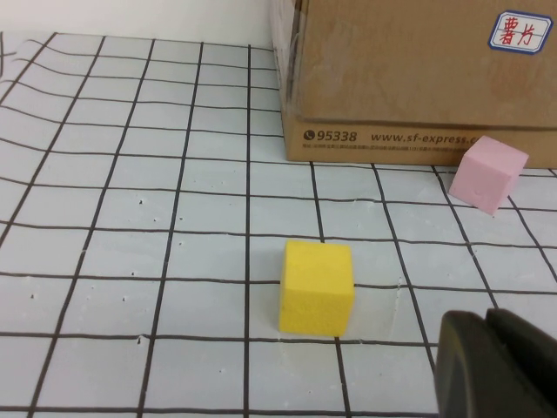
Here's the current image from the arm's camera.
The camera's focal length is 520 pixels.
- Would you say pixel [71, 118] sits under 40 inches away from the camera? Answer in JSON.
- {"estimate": true}
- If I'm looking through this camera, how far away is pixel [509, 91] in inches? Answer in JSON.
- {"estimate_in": 14.5}
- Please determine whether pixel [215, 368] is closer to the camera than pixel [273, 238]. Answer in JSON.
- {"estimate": true}
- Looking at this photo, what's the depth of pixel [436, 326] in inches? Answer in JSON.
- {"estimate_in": 11.9}
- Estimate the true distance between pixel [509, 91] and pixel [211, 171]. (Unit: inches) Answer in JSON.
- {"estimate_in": 8.7}
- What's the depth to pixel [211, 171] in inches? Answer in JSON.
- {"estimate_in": 15.7}
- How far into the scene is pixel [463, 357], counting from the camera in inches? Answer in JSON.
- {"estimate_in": 3.7}
